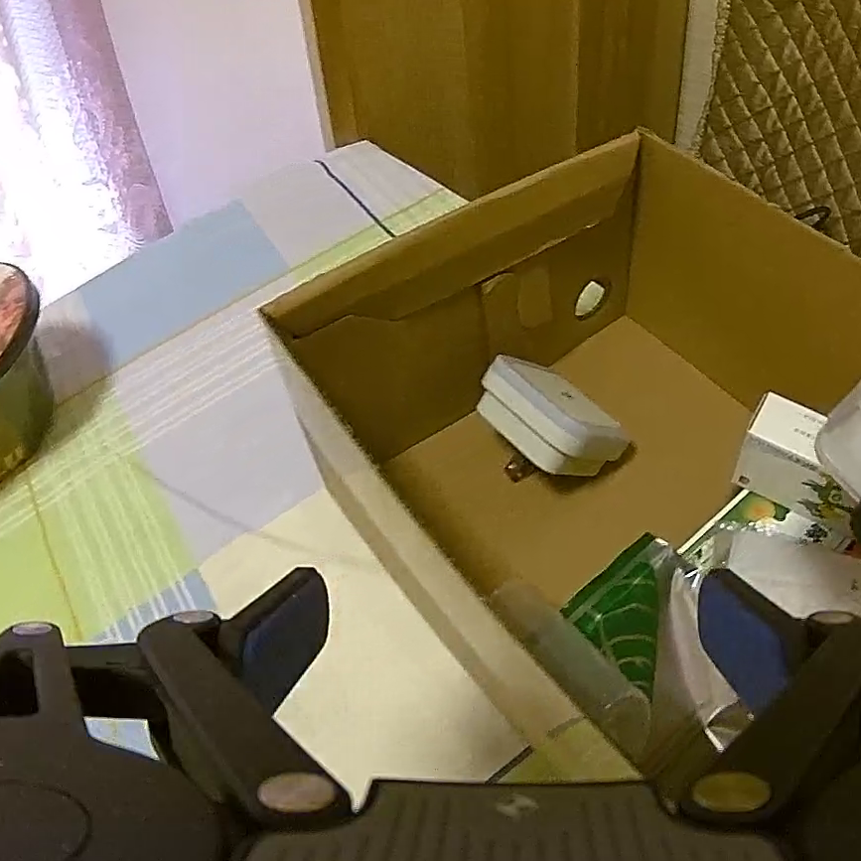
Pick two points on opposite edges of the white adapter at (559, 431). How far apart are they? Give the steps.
Actual size: about 7.1 cm
Edge pixels: (486, 372), (604, 467)
Size in the image = sqrt((604 - 486)^2 + (467 - 372)^2) = 151 px
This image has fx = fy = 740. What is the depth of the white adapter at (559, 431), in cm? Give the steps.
Depth = focal length * actual size / size in the image = 740 * 7.1 / 151 = 34.8 cm
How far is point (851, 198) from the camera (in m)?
0.70
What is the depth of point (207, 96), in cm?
77.7
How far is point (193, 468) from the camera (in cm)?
38.2
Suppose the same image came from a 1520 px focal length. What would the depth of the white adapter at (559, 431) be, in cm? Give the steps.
Depth = focal length * actual size / size in the image = 1520 * 7.1 / 151 = 71.5 cm
